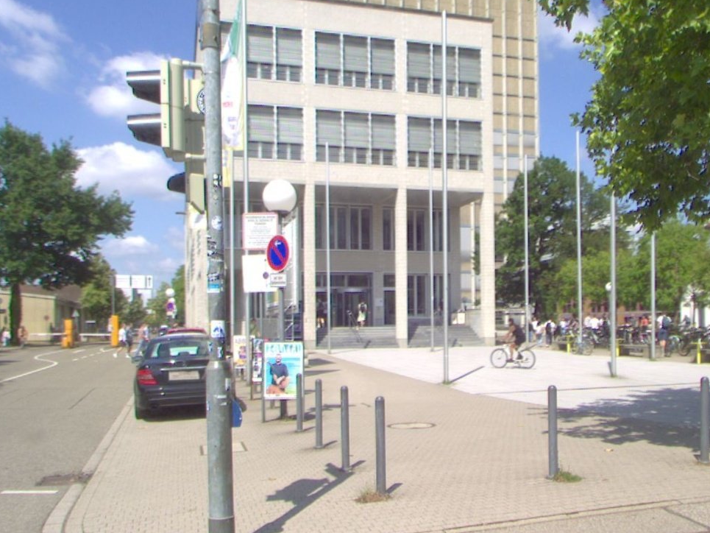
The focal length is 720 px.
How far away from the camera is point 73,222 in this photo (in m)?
63.8

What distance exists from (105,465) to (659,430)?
23.4 feet

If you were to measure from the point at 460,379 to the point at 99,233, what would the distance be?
162 ft

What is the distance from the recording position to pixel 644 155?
26.6ft

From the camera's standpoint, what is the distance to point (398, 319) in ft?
138

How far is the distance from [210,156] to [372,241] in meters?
43.1

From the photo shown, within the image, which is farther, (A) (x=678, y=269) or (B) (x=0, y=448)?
(A) (x=678, y=269)

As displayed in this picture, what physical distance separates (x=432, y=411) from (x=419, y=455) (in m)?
4.92

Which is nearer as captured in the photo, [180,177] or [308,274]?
[180,177]

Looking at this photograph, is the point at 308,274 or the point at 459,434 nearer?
the point at 459,434

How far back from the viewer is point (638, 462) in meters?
7.18

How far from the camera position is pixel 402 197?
42.5 metres

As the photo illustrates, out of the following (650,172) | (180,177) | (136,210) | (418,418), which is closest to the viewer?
(180,177)

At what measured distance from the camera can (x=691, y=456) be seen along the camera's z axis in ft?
24.4

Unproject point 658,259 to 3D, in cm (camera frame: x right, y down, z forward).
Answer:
(1474, -34, 3441)

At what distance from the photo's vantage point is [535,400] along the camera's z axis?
1496cm

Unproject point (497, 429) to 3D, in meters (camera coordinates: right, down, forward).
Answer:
(2.07, 2.27, 10.24)

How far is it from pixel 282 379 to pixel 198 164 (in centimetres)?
709

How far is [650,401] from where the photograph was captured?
46.2 feet

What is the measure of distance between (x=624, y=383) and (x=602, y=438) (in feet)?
35.5

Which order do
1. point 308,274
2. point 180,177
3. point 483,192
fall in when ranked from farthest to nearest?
point 483,192 → point 308,274 → point 180,177

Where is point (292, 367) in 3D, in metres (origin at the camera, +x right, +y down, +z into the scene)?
(-1.01, 1.59, 11.73)

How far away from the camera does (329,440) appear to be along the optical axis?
31.2ft
